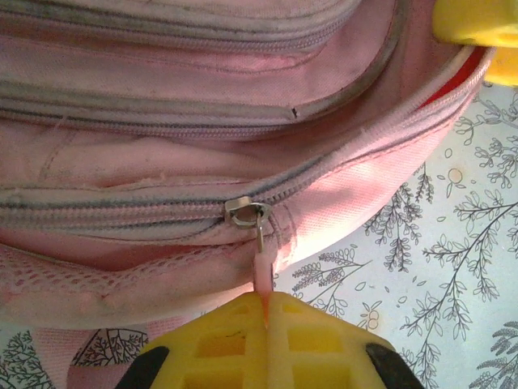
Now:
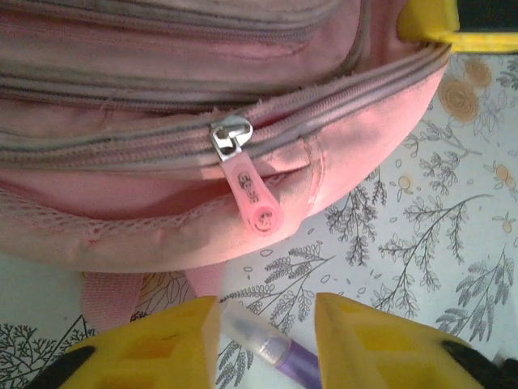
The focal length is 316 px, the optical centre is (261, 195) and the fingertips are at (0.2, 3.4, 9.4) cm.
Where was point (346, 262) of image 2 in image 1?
[385, 268]
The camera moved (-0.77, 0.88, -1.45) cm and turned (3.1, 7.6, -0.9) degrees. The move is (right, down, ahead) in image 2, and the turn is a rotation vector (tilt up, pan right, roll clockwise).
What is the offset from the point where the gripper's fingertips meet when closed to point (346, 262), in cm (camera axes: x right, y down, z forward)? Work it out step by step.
Match in image 1: (385, 268)
Lens distortion: small
Corrected for the turn = (385, 268) rotated by (-3.1, -7.6, 0.9) degrees = (339, 284)
Parallax in y = 284 - 262 = 22 px
Pixels from centre = 284 - 195 = 89 px
Depth = (focal length · move down - pixels from centre · move ahead) / parallax = (316 · 0.88 - 89 · (-1.45)) / 22 = (278.08 - (-129.05)) / 22 = 407.13 / 22 = 18.5 cm
Right of the camera = (x - centre x) · depth / focal length = (346 - 261) · 18.5 / 316 = 5.0 cm
Down from the camera = (y - centre y) · depth / focal length = (262 - 195) · 18.5 / 316 = 3.9 cm
From the fingertips = (right, down, depth) - fingertips = (5.0, 3.9, 18.5) - (0.2, 3.4, 9.4) = (4.8, 0.5, 9.1) cm
If I closed now, would that point be between the fingertips? no
